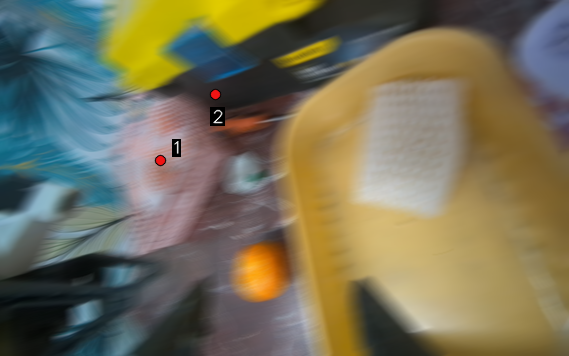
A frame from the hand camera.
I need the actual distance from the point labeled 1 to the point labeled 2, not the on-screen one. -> 0.210 m.
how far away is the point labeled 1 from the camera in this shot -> 0.416 m.
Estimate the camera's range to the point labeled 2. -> 0.298 m.
